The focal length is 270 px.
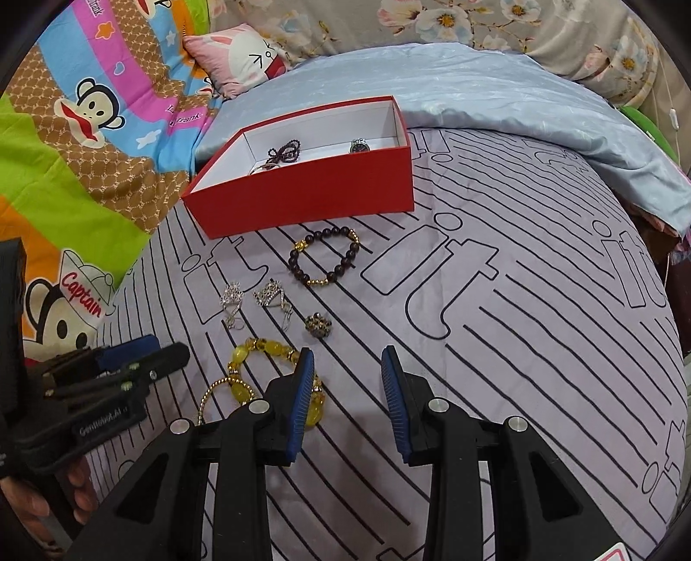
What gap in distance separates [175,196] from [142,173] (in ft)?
0.32

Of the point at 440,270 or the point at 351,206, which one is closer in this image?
the point at 440,270

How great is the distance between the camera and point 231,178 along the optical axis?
0.32 m

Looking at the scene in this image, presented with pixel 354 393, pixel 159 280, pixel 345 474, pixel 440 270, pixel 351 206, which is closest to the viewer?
pixel 345 474

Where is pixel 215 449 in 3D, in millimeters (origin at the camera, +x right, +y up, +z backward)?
(-40, -48, -63)

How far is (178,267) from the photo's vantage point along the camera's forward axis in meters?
0.26

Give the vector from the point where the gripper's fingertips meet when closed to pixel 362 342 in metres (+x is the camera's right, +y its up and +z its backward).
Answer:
(0.009, 0.002, -0.045)

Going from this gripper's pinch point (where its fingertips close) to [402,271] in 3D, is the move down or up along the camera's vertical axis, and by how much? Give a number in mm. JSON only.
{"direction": "up", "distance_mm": 51}

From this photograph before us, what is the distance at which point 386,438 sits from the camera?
13.6cm

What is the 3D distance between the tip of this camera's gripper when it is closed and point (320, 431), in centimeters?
5.5

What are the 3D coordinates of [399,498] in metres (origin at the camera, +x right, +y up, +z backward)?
(0.029, -0.116, -0.113)

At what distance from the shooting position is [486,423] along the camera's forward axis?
0.07 m

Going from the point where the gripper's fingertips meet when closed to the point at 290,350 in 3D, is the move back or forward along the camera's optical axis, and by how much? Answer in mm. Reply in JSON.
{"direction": "forward", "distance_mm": 50}

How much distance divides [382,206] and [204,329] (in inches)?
7.57

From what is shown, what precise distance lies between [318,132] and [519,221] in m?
0.29

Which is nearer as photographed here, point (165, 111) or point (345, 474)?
point (345, 474)

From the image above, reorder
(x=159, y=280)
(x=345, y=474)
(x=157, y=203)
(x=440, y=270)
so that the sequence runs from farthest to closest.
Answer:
(x=157, y=203) > (x=159, y=280) > (x=440, y=270) > (x=345, y=474)

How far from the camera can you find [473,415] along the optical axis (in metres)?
0.13

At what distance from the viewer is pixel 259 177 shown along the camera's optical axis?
208 millimetres

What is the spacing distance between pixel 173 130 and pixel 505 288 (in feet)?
2.30

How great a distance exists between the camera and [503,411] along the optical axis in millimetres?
127

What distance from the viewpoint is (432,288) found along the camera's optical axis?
18.4 centimetres

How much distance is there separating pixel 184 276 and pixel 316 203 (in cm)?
16.1

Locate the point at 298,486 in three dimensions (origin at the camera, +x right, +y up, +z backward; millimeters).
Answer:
(-29, -118, -127)

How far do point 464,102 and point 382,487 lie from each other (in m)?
0.47

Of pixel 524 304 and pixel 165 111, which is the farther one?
pixel 165 111

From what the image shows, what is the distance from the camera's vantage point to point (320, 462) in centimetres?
13.5
